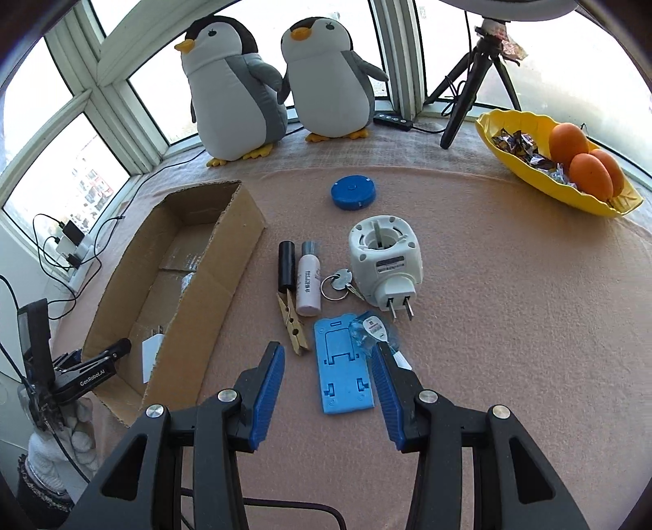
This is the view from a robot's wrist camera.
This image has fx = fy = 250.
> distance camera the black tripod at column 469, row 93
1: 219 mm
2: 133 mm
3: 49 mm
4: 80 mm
1
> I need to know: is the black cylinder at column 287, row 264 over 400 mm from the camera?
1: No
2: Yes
1
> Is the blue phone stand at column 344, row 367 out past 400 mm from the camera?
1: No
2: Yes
1
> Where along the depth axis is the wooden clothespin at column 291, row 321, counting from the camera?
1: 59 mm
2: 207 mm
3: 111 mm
2
